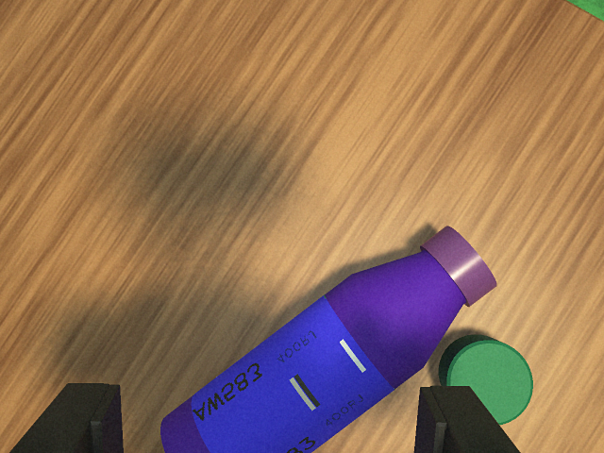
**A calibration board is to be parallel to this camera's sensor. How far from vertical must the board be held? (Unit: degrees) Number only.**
83

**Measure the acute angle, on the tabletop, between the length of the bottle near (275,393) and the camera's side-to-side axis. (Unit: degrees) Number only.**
37

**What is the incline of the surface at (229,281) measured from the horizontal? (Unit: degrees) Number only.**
0

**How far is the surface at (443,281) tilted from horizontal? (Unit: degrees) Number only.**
18

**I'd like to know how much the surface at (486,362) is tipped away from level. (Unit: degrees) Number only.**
0

